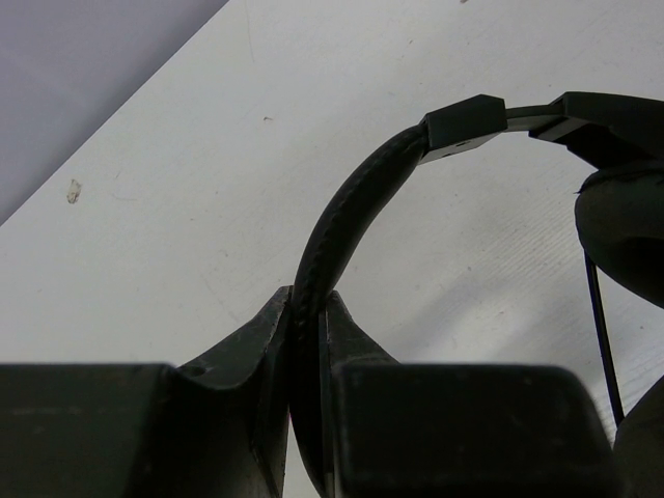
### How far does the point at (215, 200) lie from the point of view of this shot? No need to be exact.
Looks like 16 inches.

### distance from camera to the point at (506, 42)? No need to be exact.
Close to 13 inches.

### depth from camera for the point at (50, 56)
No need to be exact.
Its depth is about 17 inches.

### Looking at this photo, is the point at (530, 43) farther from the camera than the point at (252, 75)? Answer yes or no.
no

